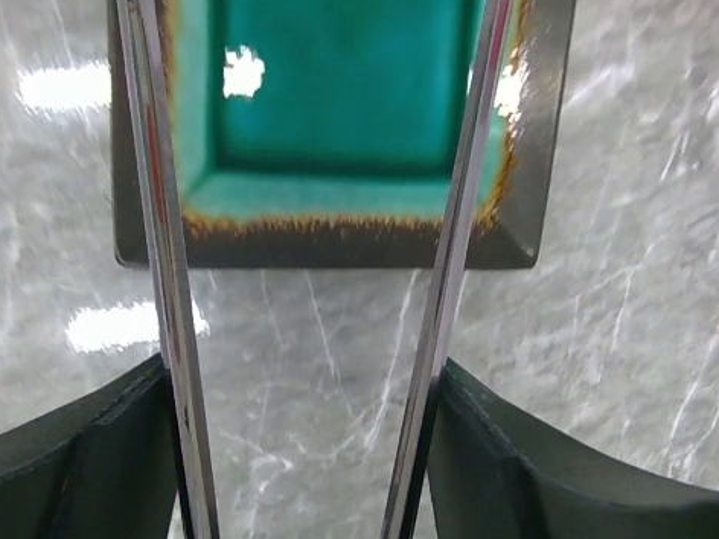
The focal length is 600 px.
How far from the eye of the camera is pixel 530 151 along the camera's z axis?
0.988 feet

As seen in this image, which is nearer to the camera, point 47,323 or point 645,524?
point 645,524

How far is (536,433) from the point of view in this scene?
92 mm

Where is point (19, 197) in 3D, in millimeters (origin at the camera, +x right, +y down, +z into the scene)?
(-157, -33, 267)

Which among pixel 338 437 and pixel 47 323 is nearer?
pixel 47 323

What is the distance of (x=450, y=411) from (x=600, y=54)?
27.1 cm

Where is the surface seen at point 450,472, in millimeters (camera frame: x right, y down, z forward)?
(17, 38, 112)

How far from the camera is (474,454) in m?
0.096

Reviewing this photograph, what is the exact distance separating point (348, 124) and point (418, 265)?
7.6 cm

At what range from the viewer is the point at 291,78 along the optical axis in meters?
0.275

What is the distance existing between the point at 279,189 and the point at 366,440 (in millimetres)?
152

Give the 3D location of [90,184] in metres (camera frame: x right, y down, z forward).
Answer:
(-0.126, -0.040, 0.273)

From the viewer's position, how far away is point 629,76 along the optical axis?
0.326 metres

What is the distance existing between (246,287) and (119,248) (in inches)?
2.64

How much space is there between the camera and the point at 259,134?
277 millimetres

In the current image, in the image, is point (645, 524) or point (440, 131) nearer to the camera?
point (645, 524)

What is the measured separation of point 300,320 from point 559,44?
7.30 inches

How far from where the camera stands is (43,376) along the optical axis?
0.287m

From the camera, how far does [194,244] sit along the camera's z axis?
270mm

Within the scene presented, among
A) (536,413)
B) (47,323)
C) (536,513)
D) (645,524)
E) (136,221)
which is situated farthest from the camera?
(536,413)

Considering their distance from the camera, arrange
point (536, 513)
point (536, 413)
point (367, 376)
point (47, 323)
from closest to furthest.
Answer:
point (536, 513) → point (47, 323) → point (367, 376) → point (536, 413)

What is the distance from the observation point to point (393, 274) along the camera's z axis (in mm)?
319

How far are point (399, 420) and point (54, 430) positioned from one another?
269 millimetres
